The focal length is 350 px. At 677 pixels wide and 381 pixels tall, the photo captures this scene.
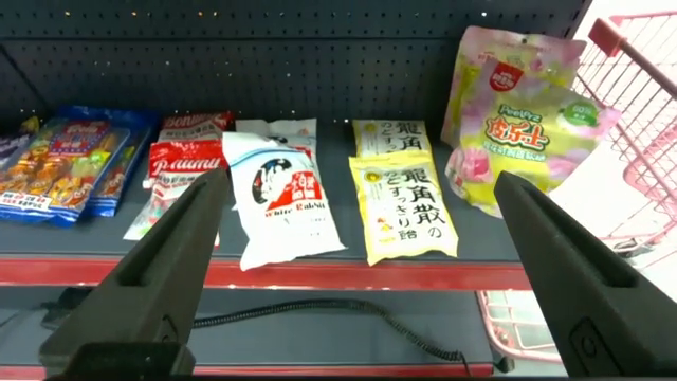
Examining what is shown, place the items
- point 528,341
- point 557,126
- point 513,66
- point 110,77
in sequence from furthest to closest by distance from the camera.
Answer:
point 528,341 > point 110,77 > point 513,66 > point 557,126

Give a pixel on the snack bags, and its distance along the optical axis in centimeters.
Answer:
[286, 191], 44.7 centimeters

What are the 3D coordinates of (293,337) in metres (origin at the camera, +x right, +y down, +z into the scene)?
(-0.095, 0.295, 0.724)

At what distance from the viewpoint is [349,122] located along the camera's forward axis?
601 millimetres

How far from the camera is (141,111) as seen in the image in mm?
578

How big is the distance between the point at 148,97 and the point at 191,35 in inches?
5.69

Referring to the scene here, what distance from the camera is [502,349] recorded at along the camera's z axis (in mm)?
694

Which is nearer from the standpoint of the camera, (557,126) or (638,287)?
(638,287)

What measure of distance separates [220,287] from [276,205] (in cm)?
12.9

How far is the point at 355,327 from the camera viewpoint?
737 mm

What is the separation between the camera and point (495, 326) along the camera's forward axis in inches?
28.86

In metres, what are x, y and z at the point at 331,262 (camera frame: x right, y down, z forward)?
(-0.009, 0.083, 0.430)

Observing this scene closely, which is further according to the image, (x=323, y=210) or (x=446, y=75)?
(x=446, y=75)

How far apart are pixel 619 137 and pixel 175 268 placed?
0.539 m

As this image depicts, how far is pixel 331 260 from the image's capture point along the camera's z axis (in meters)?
0.431

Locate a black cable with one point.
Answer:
(333, 304)

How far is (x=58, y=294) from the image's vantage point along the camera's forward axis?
77.3 centimetres

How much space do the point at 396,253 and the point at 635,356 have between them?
14.20 inches

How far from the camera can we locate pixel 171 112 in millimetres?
587
